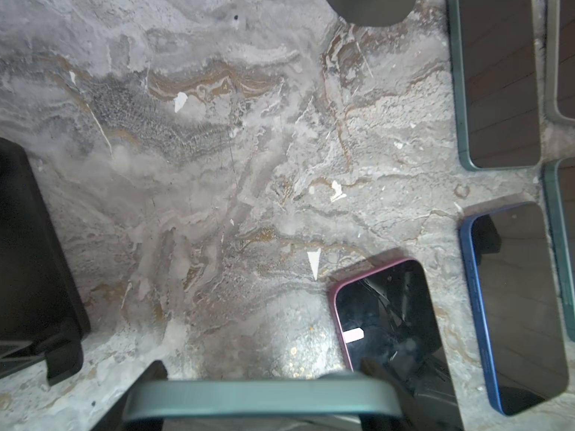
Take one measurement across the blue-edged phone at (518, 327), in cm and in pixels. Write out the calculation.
Physical span ≈ 14.6 cm
Edges: (499, 208), (532, 406)
Apparent span = √((532 - 499)² + (406 - 208)²) = 201 px
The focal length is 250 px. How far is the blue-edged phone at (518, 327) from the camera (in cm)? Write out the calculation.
Depth = focal length · physical span / apparent span = 250 · 14.6 / 201 = 18.2 cm
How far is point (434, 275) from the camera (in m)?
0.190
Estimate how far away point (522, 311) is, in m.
0.193
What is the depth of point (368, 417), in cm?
8.2
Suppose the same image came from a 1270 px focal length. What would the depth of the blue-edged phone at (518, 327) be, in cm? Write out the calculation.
Depth = focal length · physical span / apparent span = 1270 · 14.6 / 201 = 92.2 cm
